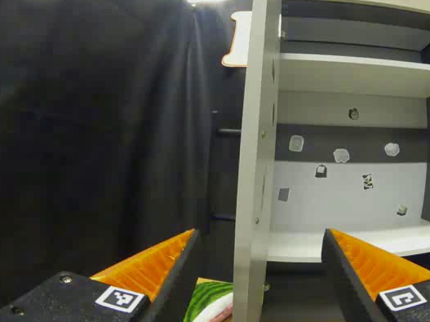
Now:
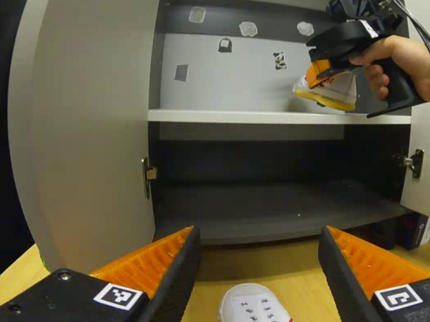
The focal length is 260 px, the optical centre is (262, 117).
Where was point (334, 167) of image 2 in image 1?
hidden
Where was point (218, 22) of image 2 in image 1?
[314, 150]
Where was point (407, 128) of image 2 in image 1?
out of view
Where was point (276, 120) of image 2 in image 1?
hidden
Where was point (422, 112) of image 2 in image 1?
out of view
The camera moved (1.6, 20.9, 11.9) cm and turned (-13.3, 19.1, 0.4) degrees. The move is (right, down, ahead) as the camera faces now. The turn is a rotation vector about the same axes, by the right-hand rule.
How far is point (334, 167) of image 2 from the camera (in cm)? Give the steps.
Match in image 1: hidden, so can't triangulate
Estimated depth ≈ 69.0 cm
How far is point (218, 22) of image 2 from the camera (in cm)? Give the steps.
Match in image 1: (314, 150)
Lens distortion: too large to triangulate
Estimated depth ≈ 63.5 cm
